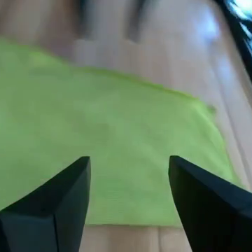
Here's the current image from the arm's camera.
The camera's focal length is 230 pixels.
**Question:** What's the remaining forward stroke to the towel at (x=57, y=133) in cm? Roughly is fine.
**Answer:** Around 8cm to go.

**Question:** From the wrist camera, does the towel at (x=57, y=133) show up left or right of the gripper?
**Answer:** Easy: left.

